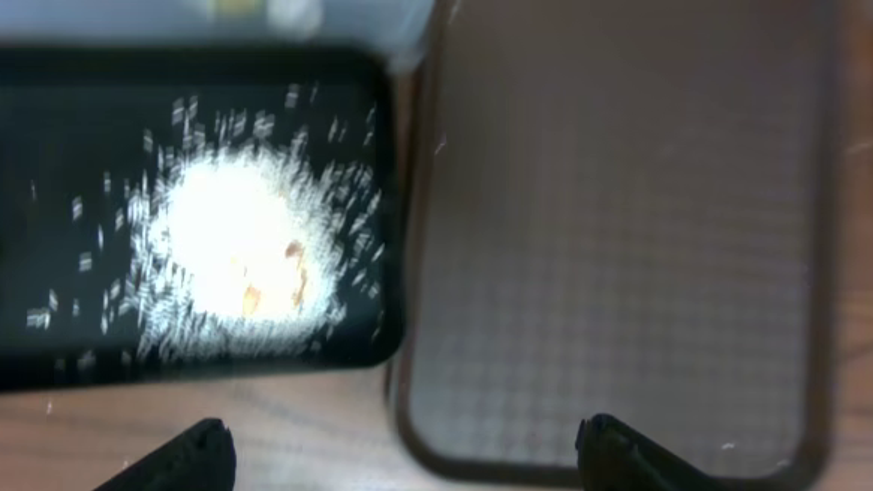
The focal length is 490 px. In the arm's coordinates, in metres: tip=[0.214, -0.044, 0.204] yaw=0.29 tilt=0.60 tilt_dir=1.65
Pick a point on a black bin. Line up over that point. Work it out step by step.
Black bin: at (9, 238)
Spot straight below the gripper: (355, 372)
Error right in the image ≈ -0.204 m
Error up in the image ≈ 0.075 m
Image right, in the arm's axes = (cos(yaw), sin(yaw)) = (cos(0.29), sin(0.29)) = (0.958, 0.286)
Image up, in the arm's axes = (-sin(yaw), cos(yaw)) = (-0.286, 0.958)
Move = error right * image right + error up * image up = -0.204 * (0.958, 0.286) + 0.075 * (-0.286, 0.958) = (-0.217, 0.014) m
Target = tip + move = (0.214, -0.044) + (-0.217, 0.014) = (-0.003, -0.030) m
Length of the move = sqrt((-0.217)^2 + 0.014^2) = 0.217 m
Lined up already (within 0.02 m)? 0.217 >= 0.02, so no
